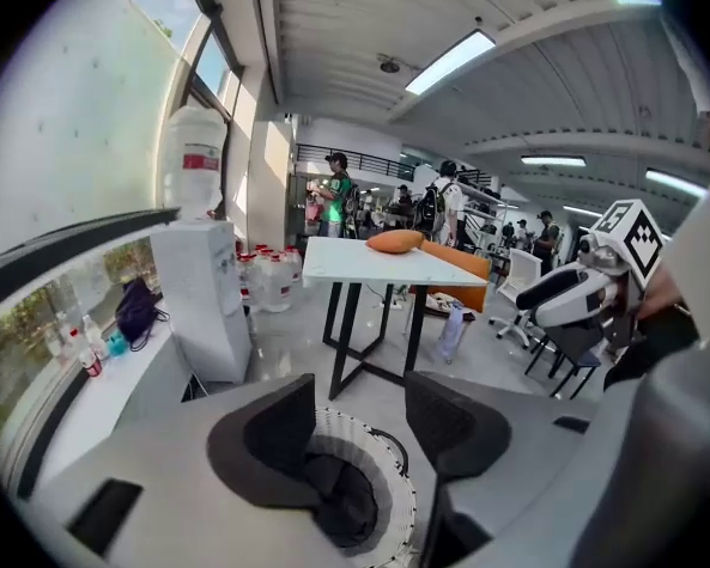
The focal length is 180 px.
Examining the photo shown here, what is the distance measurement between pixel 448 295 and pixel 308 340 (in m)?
1.02

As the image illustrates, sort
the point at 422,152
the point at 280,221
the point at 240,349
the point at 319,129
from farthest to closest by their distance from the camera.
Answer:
1. the point at 422,152
2. the point at 319,129
3. the point at 280,221
4. the point at 240,349

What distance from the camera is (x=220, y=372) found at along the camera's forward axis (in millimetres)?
780

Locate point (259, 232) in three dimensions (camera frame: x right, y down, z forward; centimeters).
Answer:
(-104.2, -56.3, 181.3)

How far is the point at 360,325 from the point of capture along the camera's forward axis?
60.15 inches

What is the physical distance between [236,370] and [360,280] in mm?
848

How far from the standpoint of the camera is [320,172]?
235.69 inches

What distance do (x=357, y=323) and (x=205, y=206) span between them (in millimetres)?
1339

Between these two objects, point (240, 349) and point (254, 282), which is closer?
point (240, 349)

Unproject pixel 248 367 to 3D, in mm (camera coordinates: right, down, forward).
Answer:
(-652, 505, 952)

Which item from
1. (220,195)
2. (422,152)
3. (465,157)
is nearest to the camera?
(220,195)

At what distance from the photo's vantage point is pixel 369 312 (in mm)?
1750

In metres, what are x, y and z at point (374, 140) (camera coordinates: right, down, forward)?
(0.676, -5.490, 5.834)

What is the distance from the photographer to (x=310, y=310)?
1671mm

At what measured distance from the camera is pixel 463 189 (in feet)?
9.84

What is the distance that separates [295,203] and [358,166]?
5315mm

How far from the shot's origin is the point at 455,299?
1068 millimetres

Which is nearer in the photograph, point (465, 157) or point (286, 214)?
point (286, 214)

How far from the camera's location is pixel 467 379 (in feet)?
3.38

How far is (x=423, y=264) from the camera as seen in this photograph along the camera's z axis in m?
0.73

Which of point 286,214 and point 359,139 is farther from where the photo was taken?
point 359,139

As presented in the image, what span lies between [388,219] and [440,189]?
2.97 metres

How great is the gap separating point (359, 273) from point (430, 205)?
1.61 m
